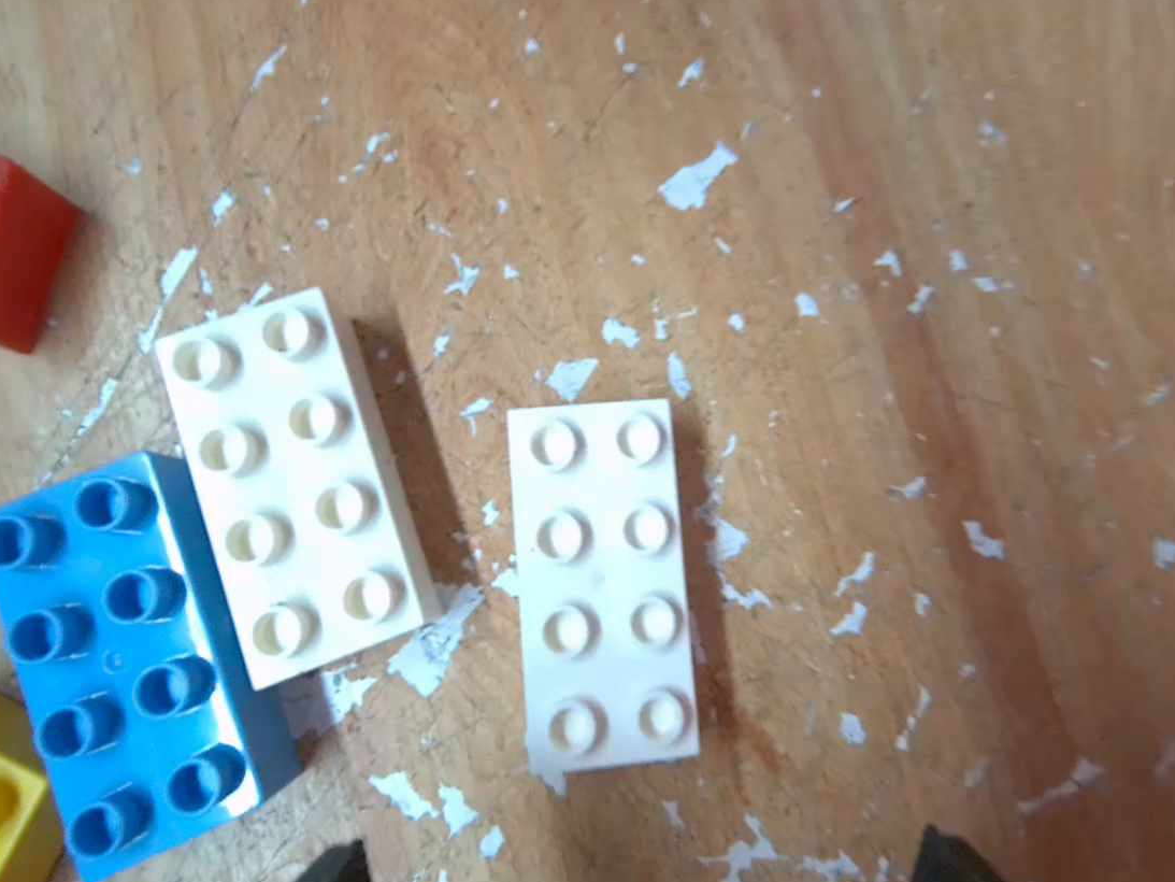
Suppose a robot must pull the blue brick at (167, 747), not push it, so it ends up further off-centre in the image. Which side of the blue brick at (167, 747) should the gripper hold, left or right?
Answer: Left
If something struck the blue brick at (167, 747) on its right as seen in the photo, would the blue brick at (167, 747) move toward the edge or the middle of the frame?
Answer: The edge
